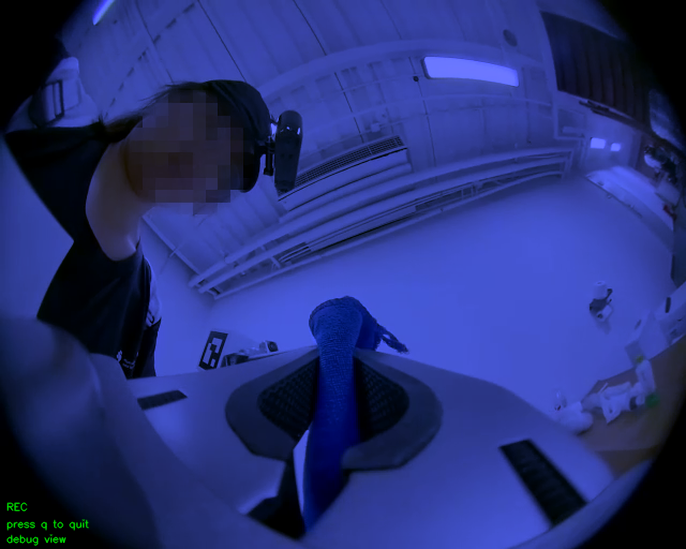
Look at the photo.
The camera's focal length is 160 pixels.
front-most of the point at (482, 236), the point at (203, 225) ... the point at (482, 236)
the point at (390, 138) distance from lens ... 118.4 centimeters
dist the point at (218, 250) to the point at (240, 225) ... 60.6 centimeters
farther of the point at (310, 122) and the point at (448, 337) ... the point at (310, 122)
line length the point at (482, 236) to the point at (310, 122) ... 188.8 centimeters
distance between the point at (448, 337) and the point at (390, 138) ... 163.4 centimeters
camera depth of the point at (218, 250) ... 200.6 centimeters
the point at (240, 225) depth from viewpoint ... 182.1 centimeters
